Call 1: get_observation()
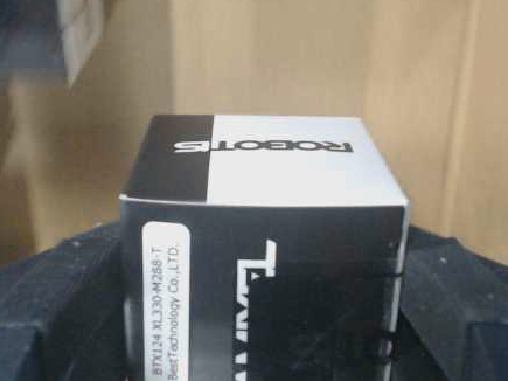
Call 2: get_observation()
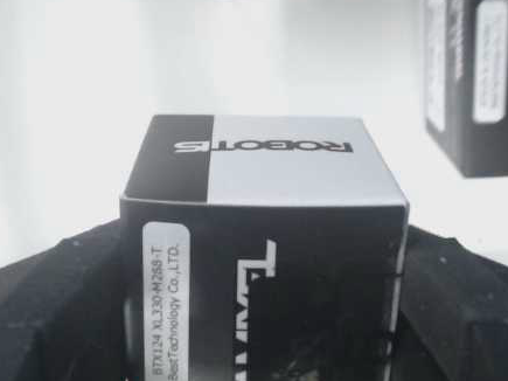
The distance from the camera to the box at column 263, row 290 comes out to 0.130 m.
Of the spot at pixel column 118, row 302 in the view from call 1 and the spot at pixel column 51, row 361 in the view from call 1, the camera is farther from the spot at pixel column 118, row 302 in the view from call 1.
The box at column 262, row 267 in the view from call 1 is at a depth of 0.128 m.
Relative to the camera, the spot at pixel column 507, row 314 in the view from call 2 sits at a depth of 0.095 m.
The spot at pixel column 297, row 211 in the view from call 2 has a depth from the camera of 0.125 m.
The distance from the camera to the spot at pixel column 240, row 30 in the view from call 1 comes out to 0.233 m.
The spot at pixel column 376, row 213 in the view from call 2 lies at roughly 0.127 m from the camera.
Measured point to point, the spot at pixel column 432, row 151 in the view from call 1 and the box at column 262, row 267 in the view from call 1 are 0.140 m apart.
